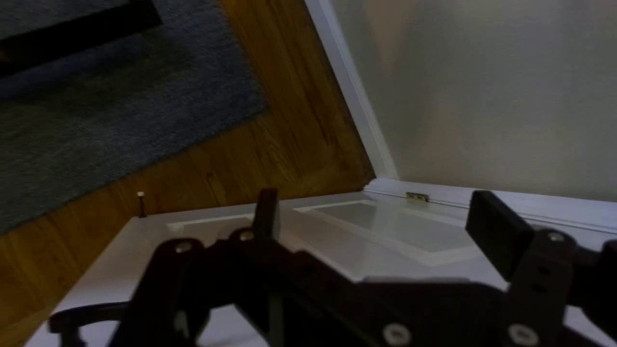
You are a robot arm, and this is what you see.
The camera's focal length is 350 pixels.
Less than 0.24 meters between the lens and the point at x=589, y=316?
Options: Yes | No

Yes

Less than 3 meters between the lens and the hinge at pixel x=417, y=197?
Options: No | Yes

Yes

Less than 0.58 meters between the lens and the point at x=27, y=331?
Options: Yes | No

No

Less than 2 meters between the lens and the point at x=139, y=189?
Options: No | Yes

Yes

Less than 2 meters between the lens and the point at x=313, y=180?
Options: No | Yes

Yes

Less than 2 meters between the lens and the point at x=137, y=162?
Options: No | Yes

Yes

